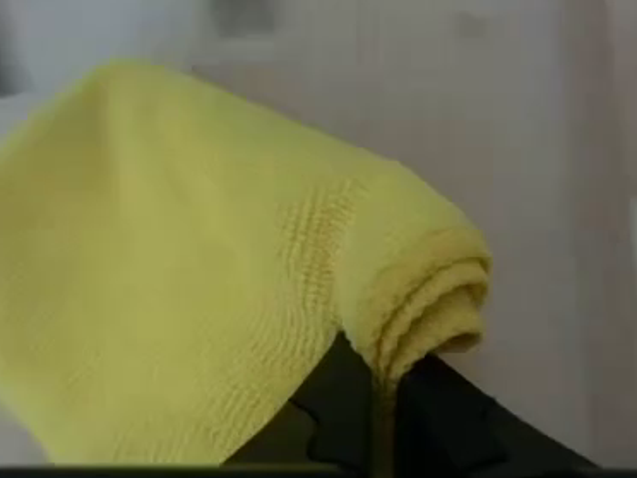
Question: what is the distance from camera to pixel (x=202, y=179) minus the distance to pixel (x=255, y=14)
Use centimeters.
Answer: around -5.5 cm

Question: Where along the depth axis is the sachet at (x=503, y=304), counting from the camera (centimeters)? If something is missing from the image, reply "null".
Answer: null

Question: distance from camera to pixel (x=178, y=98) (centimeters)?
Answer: around 17.3 cm

